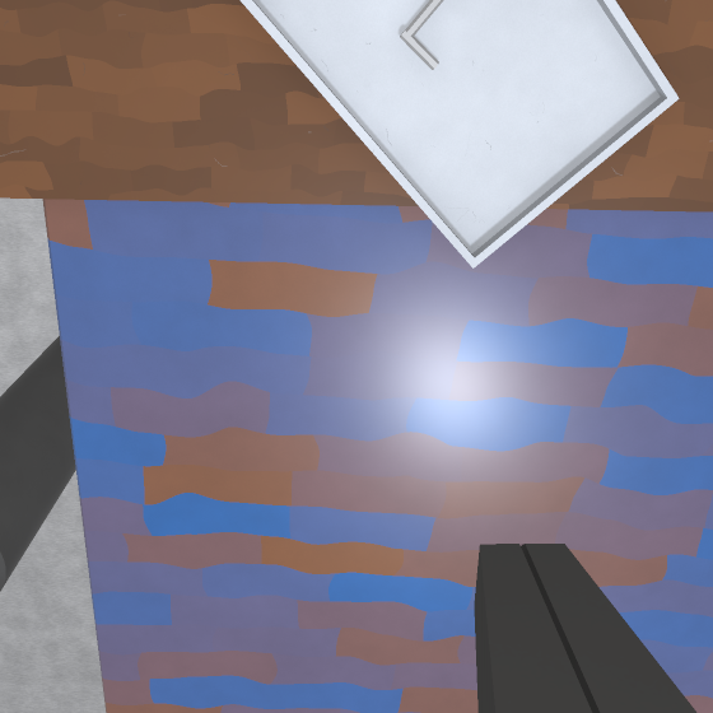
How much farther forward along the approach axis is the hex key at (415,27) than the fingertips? 10.9 in.
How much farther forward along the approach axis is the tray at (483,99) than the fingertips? 11.1 in.
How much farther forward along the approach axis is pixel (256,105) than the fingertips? 11.2 in.
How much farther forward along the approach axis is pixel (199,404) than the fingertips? 11.5 in.
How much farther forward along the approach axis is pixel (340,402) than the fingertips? 11.5 in.
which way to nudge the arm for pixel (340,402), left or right Left.
